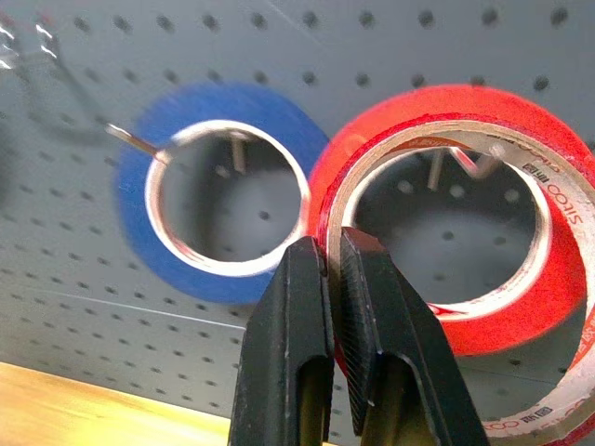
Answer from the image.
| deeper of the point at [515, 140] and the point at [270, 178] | point at [270, 178] |
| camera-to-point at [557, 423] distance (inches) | 3.6 |
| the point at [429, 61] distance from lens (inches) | 5.6 |
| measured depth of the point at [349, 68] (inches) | 5.9 |
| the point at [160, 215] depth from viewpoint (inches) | 7.1 |
